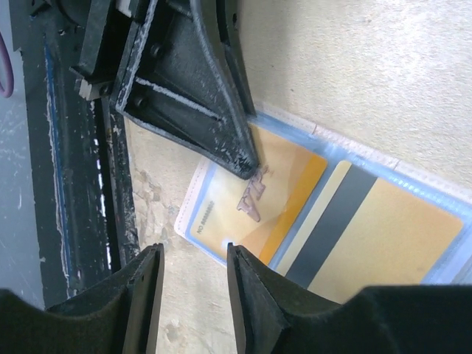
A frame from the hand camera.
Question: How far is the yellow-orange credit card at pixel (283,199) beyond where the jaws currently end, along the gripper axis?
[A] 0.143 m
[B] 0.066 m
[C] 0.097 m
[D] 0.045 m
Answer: D

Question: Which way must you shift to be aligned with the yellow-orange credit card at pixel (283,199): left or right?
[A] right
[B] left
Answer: A

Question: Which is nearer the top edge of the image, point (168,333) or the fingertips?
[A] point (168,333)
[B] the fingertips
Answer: B

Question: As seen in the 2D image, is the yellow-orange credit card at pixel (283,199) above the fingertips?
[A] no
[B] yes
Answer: B

